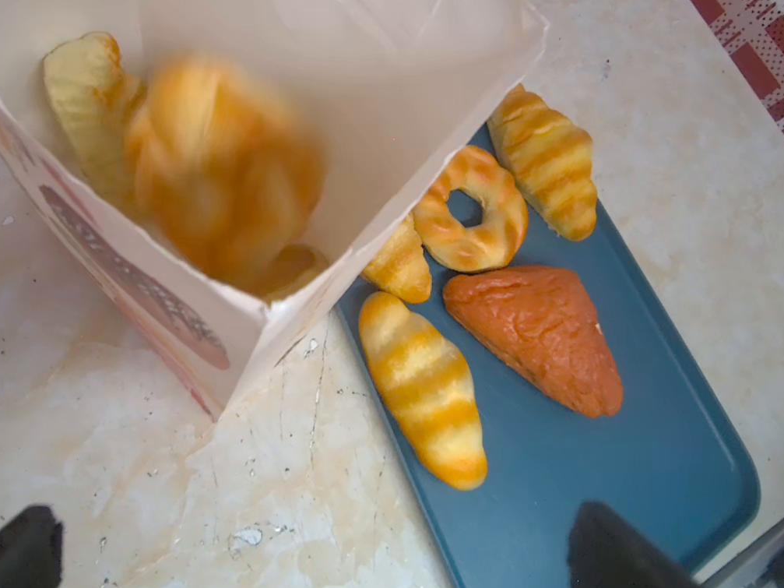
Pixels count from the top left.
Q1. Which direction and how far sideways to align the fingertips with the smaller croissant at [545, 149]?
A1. Right: 19.4 centimetres

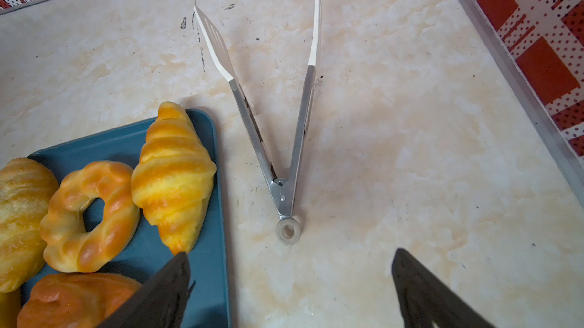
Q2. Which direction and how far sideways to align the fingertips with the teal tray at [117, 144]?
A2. Left: 21.2 centimetres

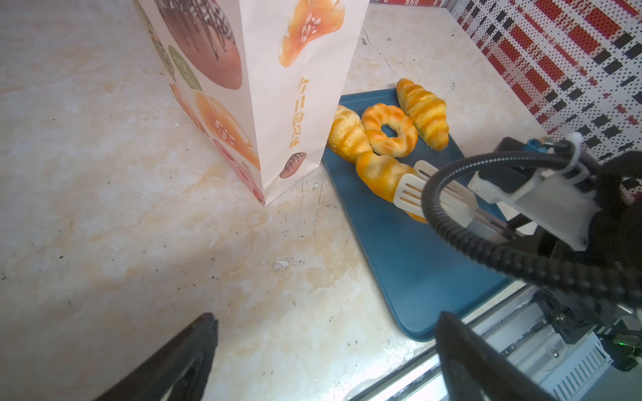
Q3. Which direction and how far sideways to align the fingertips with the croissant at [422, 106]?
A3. Right: 17.8 centimetres

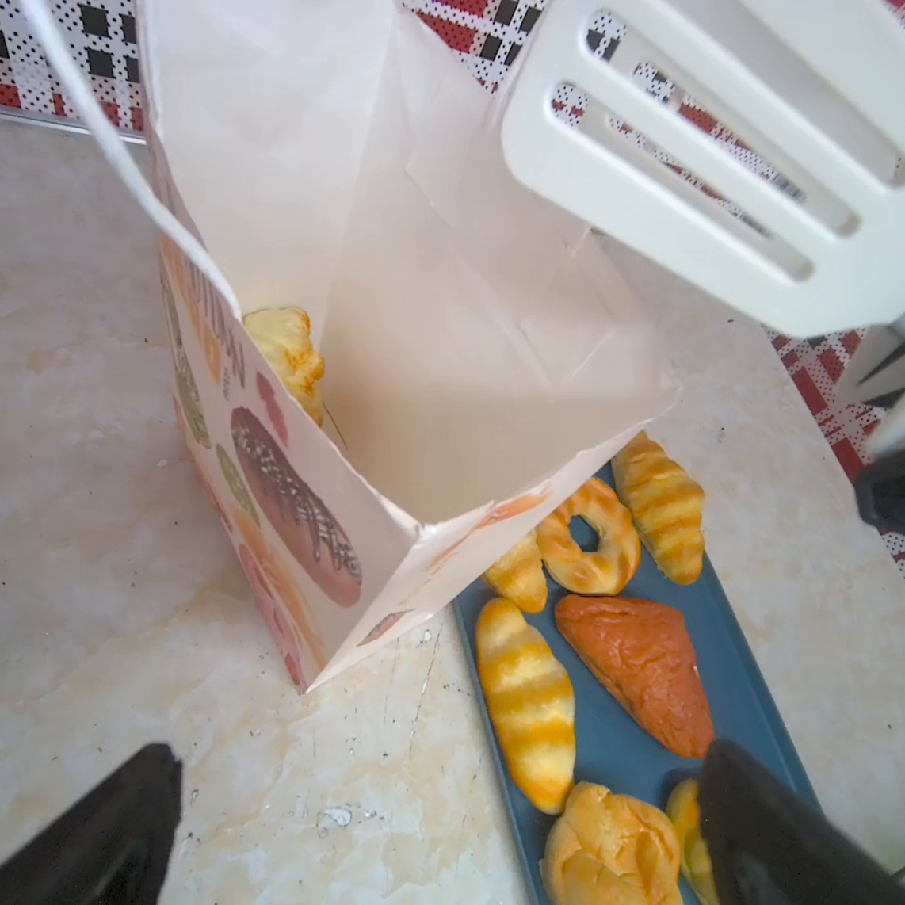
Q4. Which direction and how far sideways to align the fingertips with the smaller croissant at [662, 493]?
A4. Right: 20.3 centimetres

